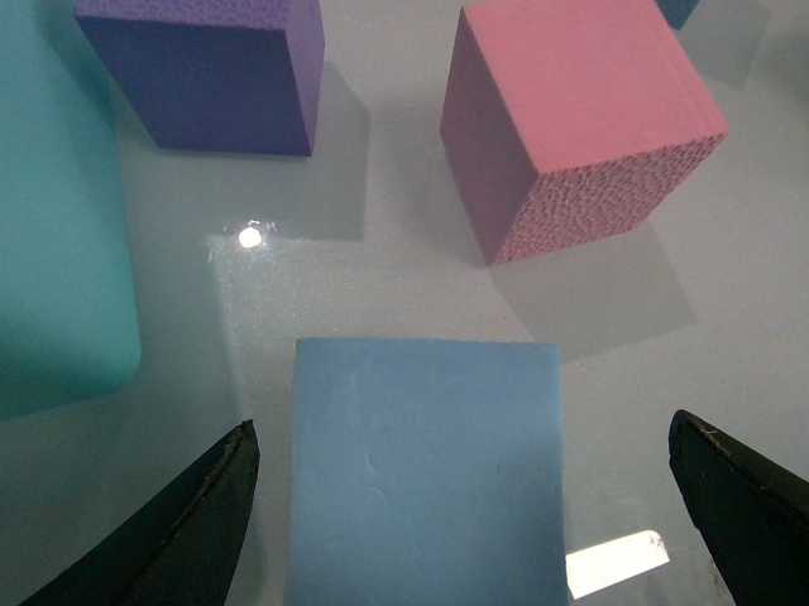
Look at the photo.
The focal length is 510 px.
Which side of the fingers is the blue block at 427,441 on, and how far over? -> left by 0.4 cm
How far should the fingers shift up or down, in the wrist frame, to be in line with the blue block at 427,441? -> down by 0.7 cm
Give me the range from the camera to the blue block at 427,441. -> about 10.5 cm
